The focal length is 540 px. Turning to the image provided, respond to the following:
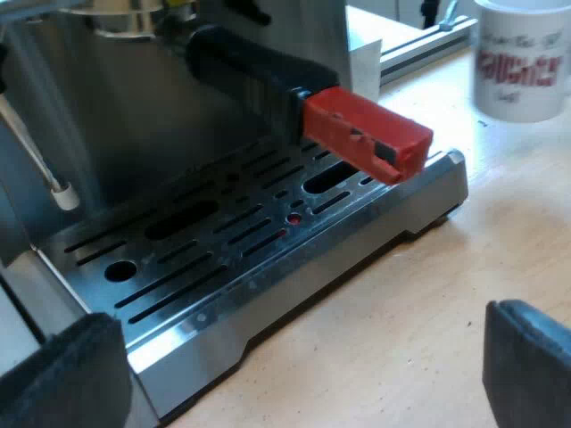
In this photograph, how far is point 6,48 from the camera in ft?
0.920

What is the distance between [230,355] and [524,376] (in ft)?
0.788

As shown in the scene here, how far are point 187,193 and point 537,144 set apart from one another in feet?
1.160

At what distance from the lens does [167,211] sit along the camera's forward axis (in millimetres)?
376

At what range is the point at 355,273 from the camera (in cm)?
40.0

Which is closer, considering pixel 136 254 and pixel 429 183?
pixel 136 254

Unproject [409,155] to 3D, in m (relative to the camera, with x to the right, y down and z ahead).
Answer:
(0.038, -0.024, 0.177)

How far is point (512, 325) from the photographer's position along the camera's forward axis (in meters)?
0.103

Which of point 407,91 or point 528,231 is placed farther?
point 407,91

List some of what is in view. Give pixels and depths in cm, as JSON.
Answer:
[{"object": "thin metal steam wand", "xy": [36, 151], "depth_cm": 31.3}]

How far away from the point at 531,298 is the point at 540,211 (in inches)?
4.16

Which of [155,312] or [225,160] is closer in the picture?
[155,312]

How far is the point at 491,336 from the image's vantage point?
0.378ft

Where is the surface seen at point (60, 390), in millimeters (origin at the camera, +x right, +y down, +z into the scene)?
(-39, 27, 92)

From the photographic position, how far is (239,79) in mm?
222

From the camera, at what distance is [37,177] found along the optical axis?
13.02 inches

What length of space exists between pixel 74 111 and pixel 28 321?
12.6cm

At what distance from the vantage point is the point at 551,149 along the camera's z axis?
529mm
